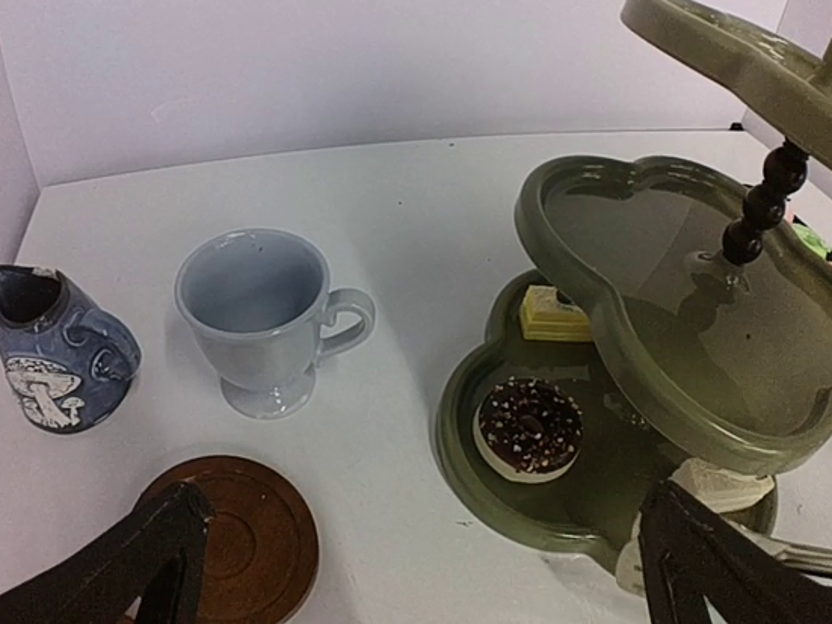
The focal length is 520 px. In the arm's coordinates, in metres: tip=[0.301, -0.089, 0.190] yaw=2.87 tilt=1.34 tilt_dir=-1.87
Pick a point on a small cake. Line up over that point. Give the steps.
Small cake: at (526, 426)
Where the gripper would land: below the picture
Offset right in the picture ≈ 0.080 m
Offset up in the picture ≈ 0.126 m
Picture right, in the arm's axes = (cos(yaw), sin(yaw)) = (cos(2.87), sin(2.87)) = (-0.963, 0.268)
Picture up, in the arm's axes = (-sin(yaw), cos(yaw)) = (-0.268, -0.963)
Move = offset right × picture right + offset up × picture up = 0.080 × (-0.963, 0.268) + 0.126 × (-0.268, -0.963) = (-0.111, -0.100) m
New position = tip + move = (0.301, -0.089) + (-0.111, -0.100) = (0.190, -0.189) m
Length of the move = √((-0.111)² + (-0.100)²) = 0.149 m
Lined up before the move (within 0.02 m)? 0.149 ≥ 0.02, so no
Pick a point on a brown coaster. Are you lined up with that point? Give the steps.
Brown coaster: at (261, 549)
Where the gripper would land: below the picture
Offset right in the picture ≈ -0.066 m
Offset up in the picture ≈ 0.045 m
Picture right, in the arm's axes = (cos(yaw), sin(yaw)) = (cos(2.87), sin(2.87)) = (-0.963, 0.268)
Picture up, in the arm's axes = (-sin(yaw), cos(yaw)) = (-0.268, -0.963)
Move = offset right × picture right + offset up × picture up = -0.066 × (-0.963, 0.268) + 0.045 × (-0.268, -0.963) = (0.051, -0.061) m
New position = tip + move = (0.301, -0.089) + (0.051, -0.061) = (0.352, -0.150) m
Length of the move = √(0.051² + (-0.061)²) = 0.080 m
Lined up (within 0.02 m)? 0.080 ≥ 0.02, so no
